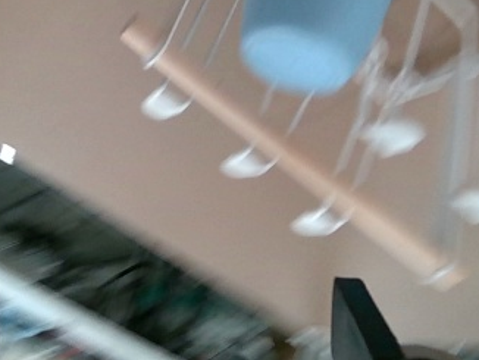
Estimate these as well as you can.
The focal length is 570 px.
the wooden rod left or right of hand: right
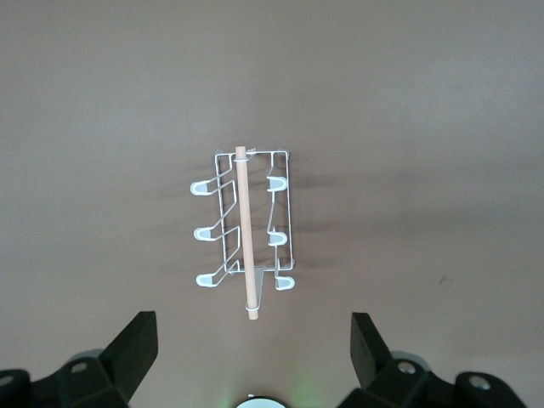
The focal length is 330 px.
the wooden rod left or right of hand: left
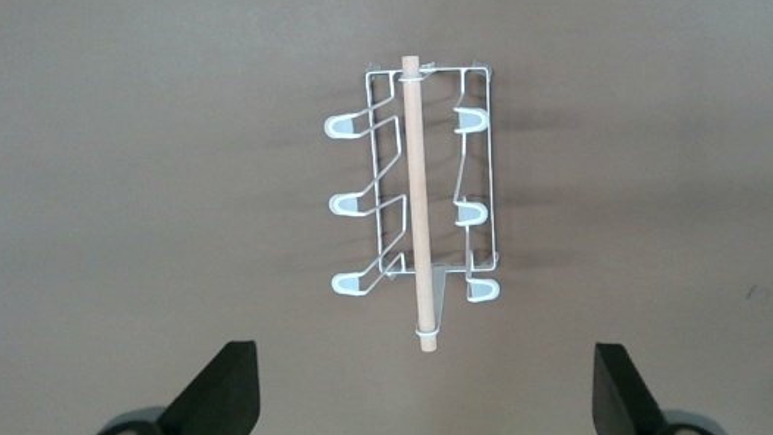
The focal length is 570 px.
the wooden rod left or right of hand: left
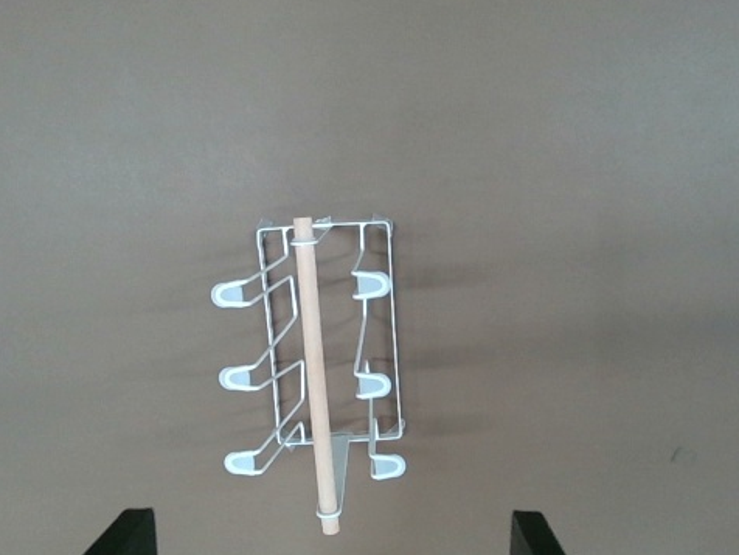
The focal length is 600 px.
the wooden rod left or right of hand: left
